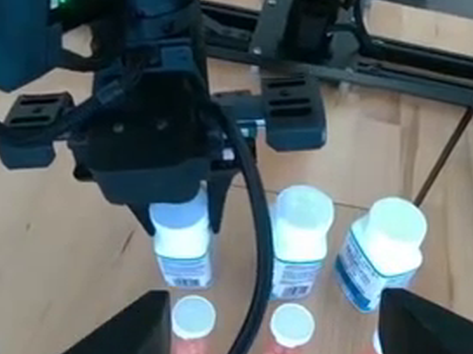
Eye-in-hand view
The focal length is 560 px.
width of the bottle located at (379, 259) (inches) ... 2.1
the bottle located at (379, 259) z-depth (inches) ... 14.9
